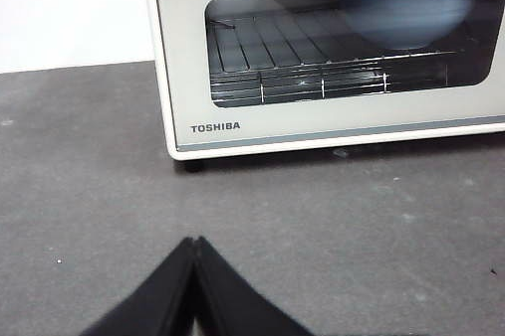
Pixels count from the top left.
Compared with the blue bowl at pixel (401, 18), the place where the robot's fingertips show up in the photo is lower.
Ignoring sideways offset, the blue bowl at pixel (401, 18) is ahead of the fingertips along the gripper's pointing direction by 0.250 m.
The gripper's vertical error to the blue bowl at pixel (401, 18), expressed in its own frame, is 0.052 m up.
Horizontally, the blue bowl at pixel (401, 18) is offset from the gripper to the right.
